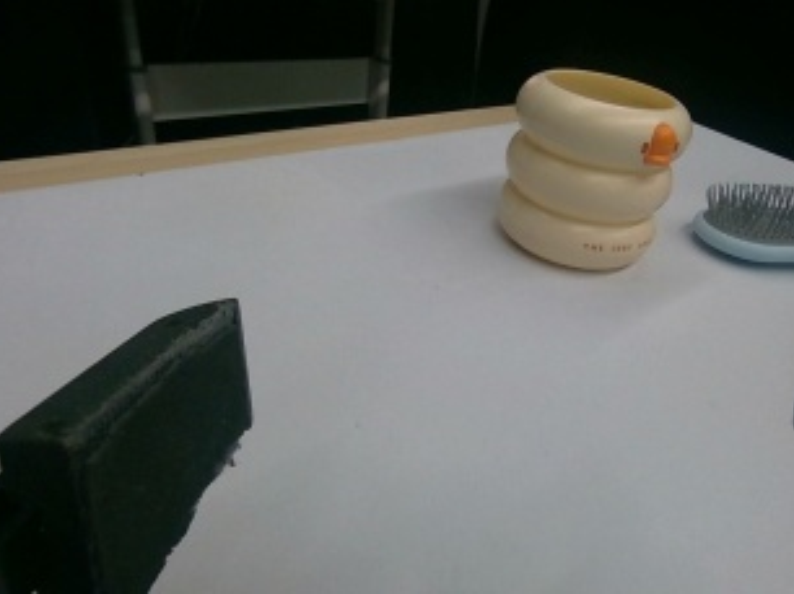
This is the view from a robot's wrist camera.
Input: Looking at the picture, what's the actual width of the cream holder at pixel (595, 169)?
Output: Around 9.7 cm
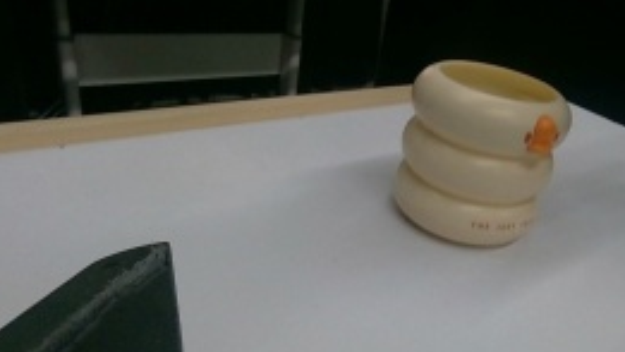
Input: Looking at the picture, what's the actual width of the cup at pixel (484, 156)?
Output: Around 9.6 cm
